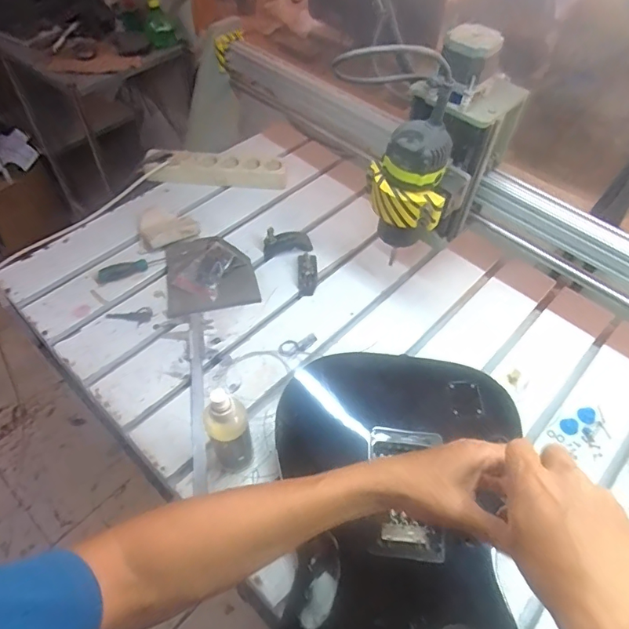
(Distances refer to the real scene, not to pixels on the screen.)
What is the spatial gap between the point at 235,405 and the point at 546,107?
0.939m

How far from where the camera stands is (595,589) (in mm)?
266

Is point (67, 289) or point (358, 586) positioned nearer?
point (358, 586)

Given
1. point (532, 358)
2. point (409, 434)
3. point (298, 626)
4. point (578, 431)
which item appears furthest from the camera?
point (532, 358)

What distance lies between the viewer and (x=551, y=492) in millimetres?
313

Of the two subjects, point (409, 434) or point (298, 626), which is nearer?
point (298, 626)

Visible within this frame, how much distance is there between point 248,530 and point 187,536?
48mm

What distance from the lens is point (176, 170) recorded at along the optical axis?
94.2 centimetres

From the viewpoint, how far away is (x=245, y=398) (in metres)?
0.689

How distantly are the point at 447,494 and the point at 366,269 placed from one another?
1.656 ft

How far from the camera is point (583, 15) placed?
35.42 inches

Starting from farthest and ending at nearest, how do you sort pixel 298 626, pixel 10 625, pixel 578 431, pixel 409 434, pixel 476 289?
pixel 476 289 > pixel 578 431 > pixel 409 434 > pixel 298 626 > pixel 10 625

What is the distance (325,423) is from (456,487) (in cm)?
21.8

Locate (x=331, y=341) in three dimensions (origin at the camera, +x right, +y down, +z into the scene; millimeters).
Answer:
(27, 43, 750)

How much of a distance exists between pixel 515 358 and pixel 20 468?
1422mm

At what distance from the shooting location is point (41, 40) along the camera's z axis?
4.481 ft

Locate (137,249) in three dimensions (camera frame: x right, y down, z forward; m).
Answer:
(-0.320, -0.118, 0.856)

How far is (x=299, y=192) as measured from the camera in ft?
3.150

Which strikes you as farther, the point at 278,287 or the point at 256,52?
the point at 256,52

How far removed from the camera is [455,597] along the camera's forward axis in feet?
1.604

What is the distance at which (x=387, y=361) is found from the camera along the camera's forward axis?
63.9cm

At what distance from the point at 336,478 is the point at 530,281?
600 millimetres

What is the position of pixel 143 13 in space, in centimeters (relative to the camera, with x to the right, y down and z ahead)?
(-49.6, -87.4, 137.6)
